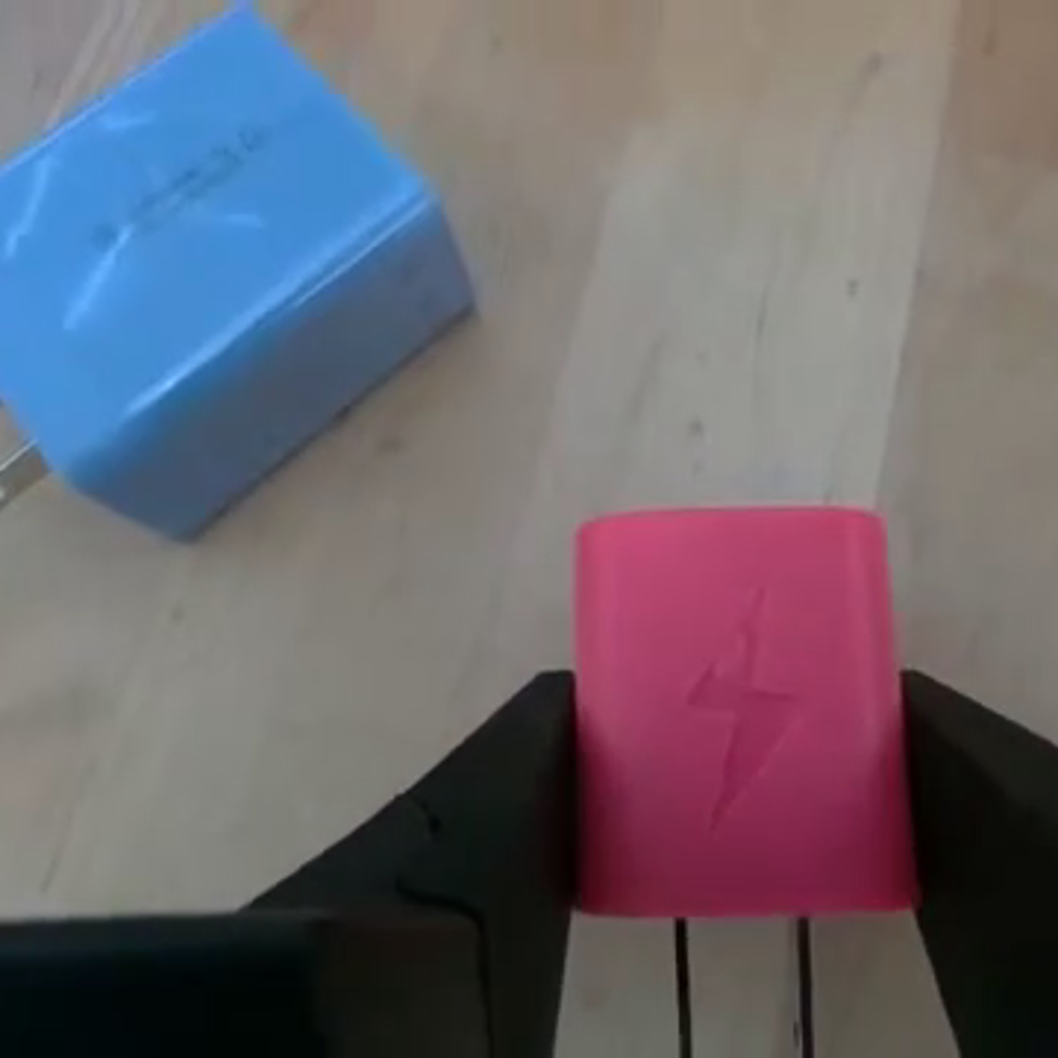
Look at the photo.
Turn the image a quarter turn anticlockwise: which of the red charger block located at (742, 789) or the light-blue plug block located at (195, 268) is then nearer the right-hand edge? the red charger block
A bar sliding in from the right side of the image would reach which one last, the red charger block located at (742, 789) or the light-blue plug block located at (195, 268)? the light-blue plug block
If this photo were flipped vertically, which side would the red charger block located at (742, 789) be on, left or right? right
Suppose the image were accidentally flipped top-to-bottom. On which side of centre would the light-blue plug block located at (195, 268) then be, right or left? left
